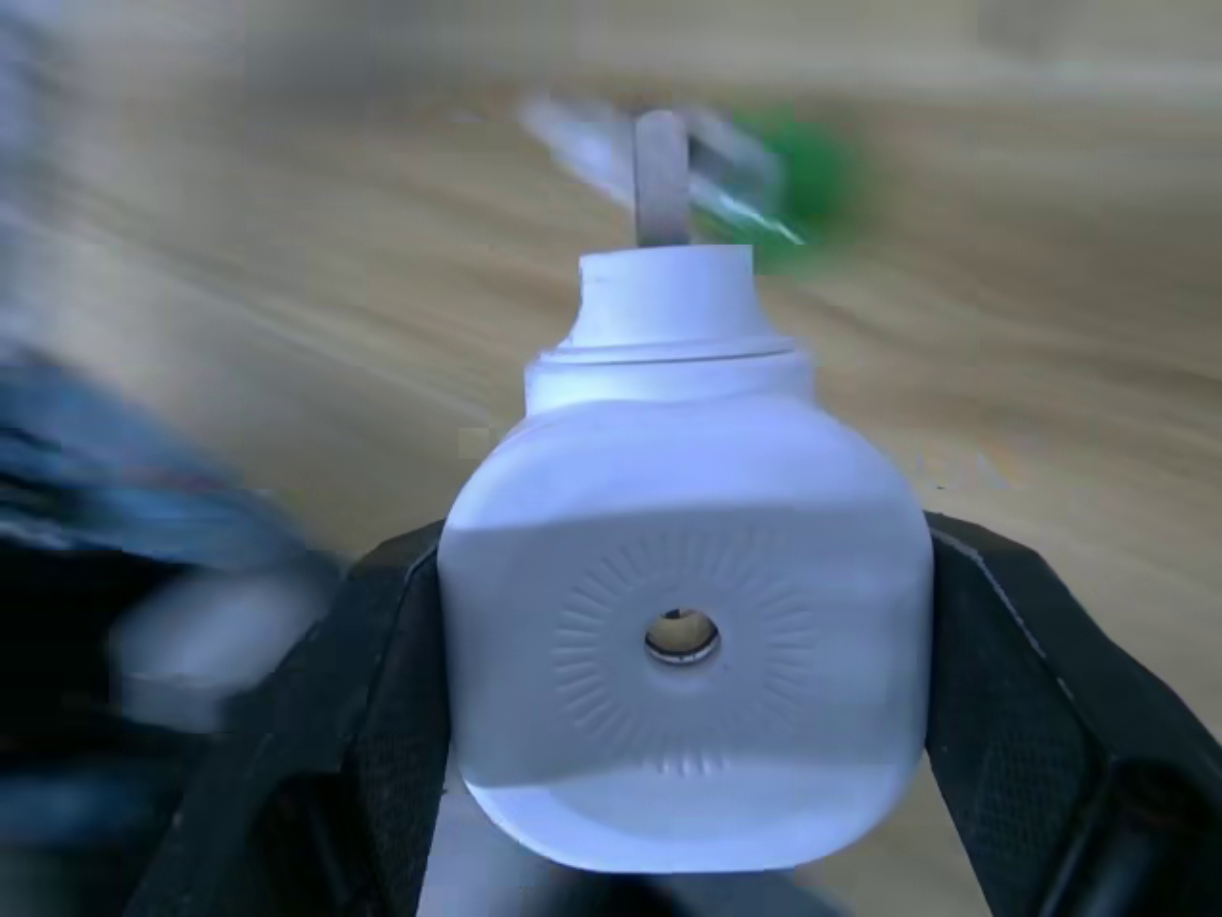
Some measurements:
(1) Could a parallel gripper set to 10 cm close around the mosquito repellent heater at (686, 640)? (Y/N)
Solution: Y
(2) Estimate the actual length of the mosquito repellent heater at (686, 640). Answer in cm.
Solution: around 8.6 cm
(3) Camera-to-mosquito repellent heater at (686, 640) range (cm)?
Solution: I'd estimate 8.6 cm.
